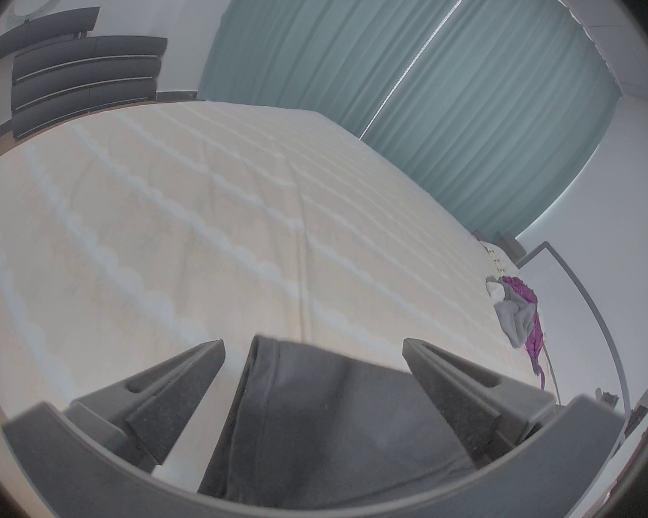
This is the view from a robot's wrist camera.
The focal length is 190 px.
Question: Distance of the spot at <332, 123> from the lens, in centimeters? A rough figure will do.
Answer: 100 centimeters

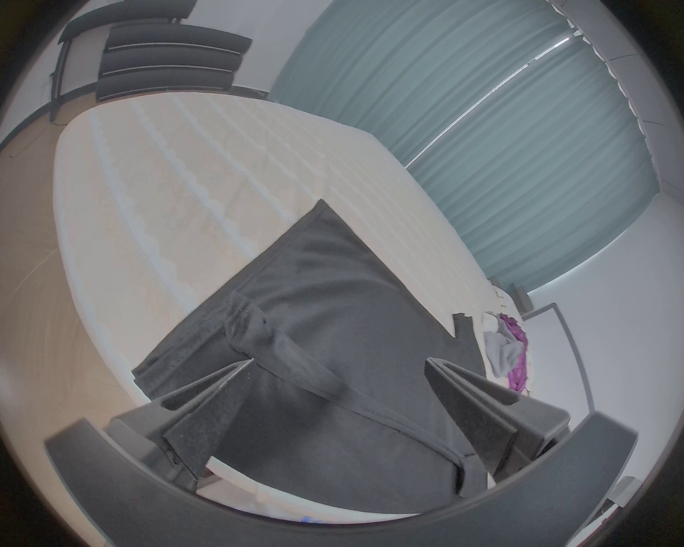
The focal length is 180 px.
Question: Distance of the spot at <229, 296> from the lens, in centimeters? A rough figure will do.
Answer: 14 centimeters

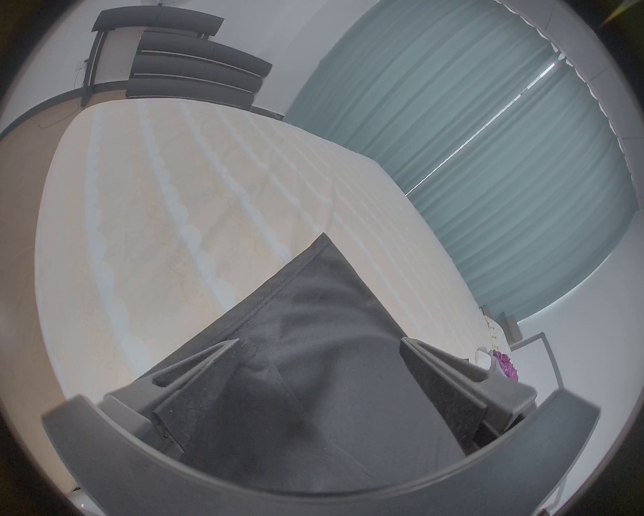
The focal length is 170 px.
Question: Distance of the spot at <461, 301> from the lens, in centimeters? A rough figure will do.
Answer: 64 centimeters

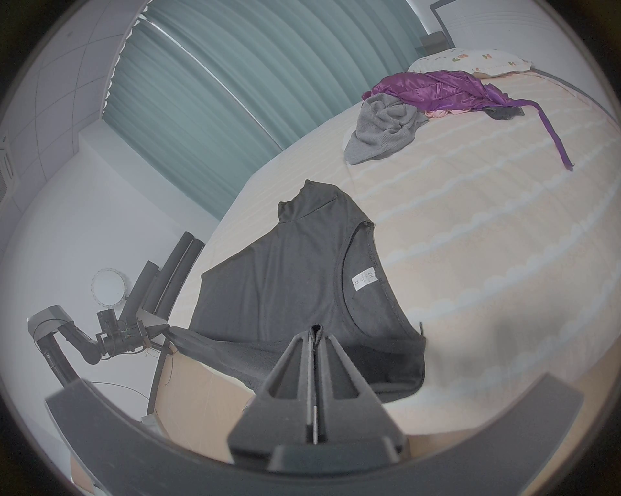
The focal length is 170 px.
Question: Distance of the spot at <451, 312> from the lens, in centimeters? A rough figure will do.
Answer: 12 centimeters

